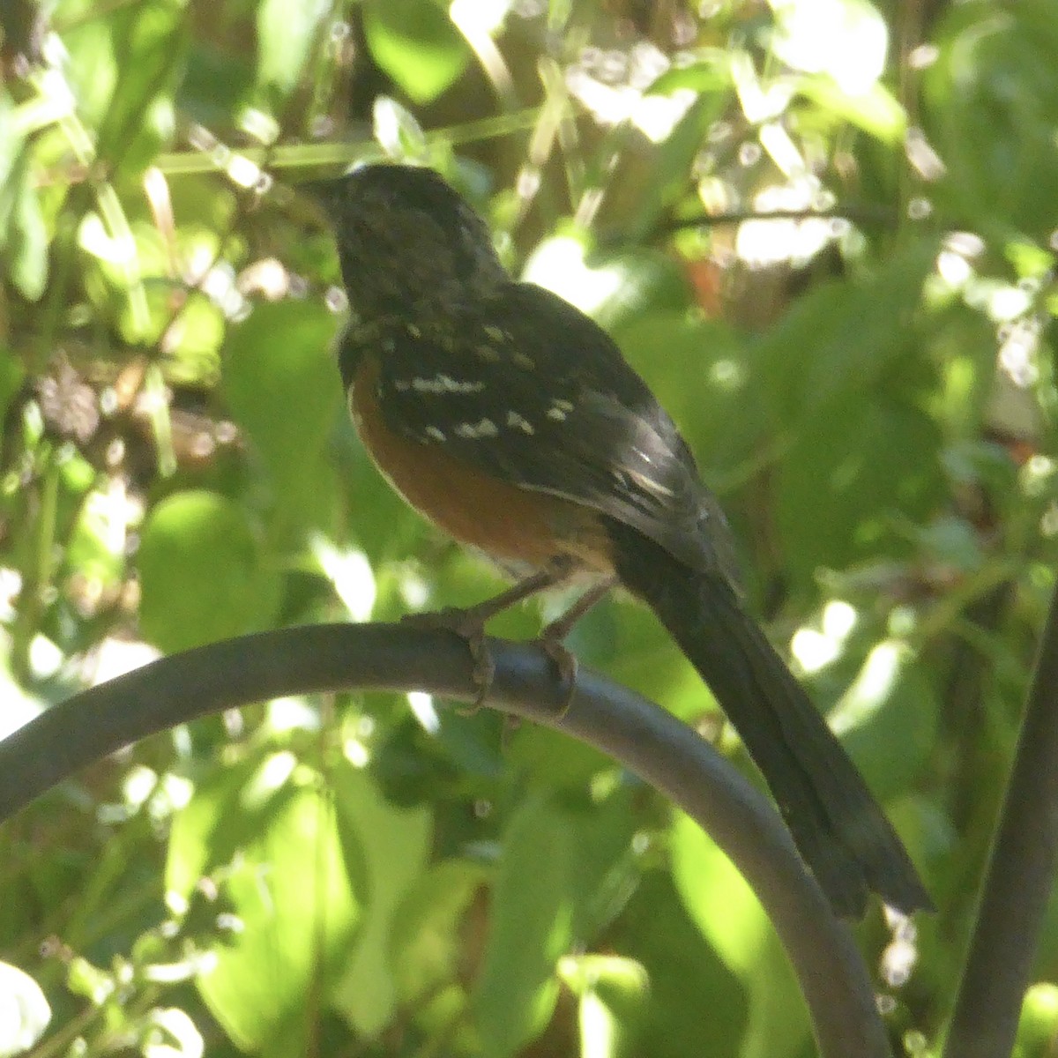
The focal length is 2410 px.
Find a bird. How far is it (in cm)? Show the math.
Position in the image: (576, 485)
Endpoints: (327, 183), (920, 908)
Size in pixels = √((920 − 327)² + (908 − 183)²) = 937 px
Actual size ≈ 18.2 cm
Depth = focal length × actual size ÷ size in pixels = 2410 × 18.2 ÷ 937 = 46.8 cm
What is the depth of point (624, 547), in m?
0.456
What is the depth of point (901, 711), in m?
0.439
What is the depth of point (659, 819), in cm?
47.1
